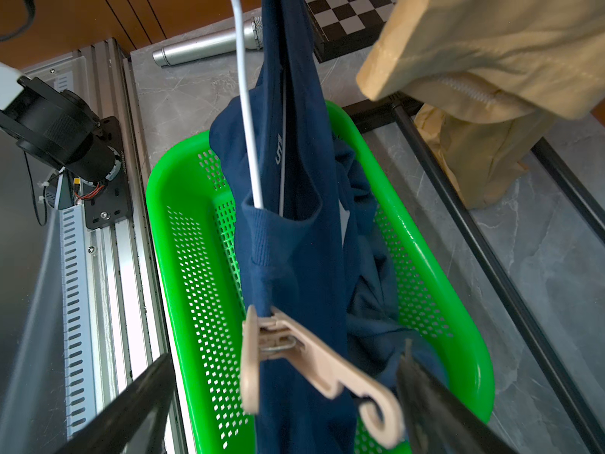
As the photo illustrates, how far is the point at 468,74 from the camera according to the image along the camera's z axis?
0.137 meters

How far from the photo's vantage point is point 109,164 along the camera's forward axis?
15.24 inches

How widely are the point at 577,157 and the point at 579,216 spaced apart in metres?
0.093

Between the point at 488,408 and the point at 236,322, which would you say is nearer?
the point at 488,408

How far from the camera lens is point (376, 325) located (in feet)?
0.853

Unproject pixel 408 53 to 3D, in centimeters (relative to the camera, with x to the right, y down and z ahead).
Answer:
(4.1, -6.3, 10.1)

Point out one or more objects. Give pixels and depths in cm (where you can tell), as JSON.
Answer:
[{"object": "peg", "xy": [284, 341], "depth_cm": 10.2}, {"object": "basket", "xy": [160, 196], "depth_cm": 29.4}, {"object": "navy shirt", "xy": [292, 255]}]

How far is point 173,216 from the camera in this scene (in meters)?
0.304

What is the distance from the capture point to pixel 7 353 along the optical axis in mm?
329

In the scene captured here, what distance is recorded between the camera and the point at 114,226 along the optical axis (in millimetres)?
391

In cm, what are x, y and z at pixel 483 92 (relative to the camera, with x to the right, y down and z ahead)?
(9.9, -7.0, 14.7)

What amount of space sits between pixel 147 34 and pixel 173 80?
0.170 metres

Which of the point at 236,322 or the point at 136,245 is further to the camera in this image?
the point at 136,245

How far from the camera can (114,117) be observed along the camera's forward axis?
0.439m

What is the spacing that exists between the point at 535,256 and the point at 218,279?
0.428 metres

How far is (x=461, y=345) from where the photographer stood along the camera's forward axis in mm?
250

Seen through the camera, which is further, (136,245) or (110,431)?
(136,245)

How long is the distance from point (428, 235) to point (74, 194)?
56.3 centimetres
